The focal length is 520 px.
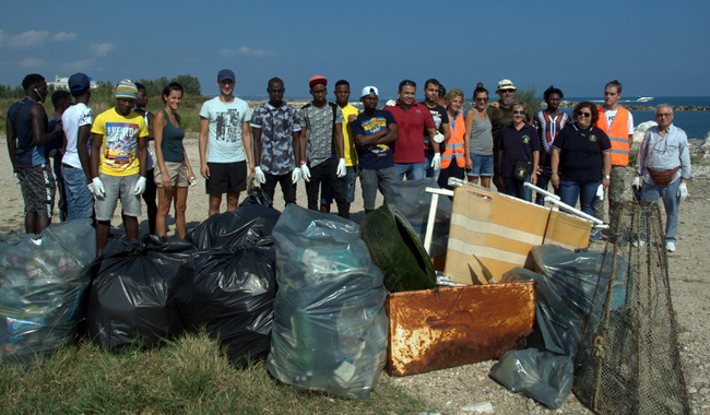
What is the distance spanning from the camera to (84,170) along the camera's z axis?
451 centimetres

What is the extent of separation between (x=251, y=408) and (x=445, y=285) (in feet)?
4.66

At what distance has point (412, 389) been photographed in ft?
9.78

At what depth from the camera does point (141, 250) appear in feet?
10.8

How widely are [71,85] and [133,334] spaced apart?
2976 mm

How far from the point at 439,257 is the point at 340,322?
1.49 meters

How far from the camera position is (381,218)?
317 cm

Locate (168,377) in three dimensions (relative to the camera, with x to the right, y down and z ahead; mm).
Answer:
(-1022, 932, 2844)

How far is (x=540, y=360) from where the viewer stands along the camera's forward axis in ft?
9.91

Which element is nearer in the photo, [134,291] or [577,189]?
[134,291]

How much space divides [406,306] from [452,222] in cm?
88

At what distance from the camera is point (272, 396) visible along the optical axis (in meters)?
2.75

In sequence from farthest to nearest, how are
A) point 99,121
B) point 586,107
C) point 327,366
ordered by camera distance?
point 586,107, point 99,121, point 327,366

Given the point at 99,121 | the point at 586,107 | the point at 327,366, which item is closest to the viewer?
the point at 327,366

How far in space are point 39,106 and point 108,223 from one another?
143cm

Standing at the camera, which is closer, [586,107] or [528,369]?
[528,369]

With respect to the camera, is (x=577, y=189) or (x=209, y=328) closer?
(x=209, y=328)

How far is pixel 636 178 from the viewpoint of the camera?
581 cm

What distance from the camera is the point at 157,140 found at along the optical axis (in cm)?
493

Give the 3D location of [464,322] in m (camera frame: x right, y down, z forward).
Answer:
(0.67, 0.70, 3.16)

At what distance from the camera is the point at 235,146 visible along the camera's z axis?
17.1 ft

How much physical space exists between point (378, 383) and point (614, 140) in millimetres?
4514

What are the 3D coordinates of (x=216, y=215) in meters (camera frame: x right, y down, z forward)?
(-1.12, 0.07, 4.21)
